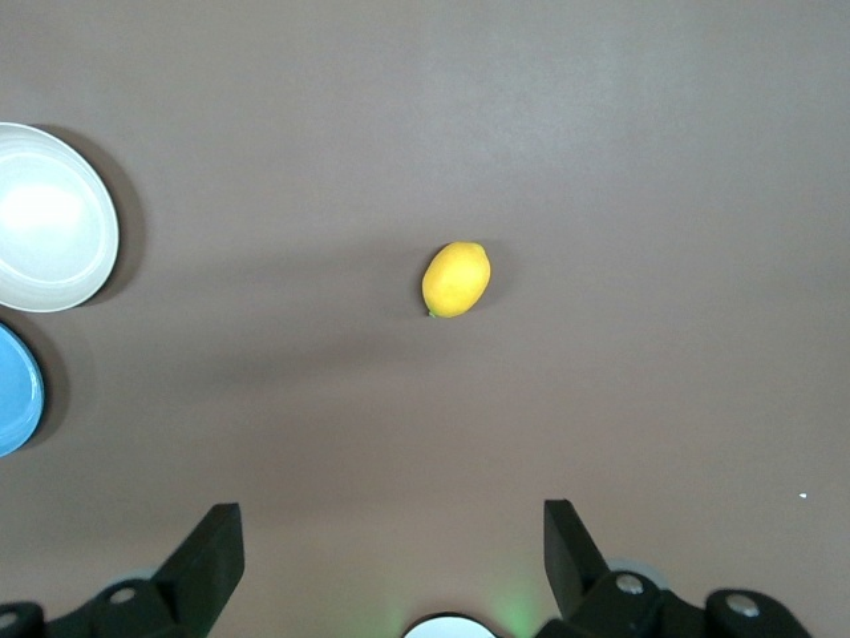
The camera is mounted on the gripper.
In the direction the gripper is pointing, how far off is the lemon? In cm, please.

It's 36.9 cm.

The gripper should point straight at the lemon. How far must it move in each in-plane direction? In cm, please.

Move 4.3 cm right and 5.9 cm up to align with the lemon.

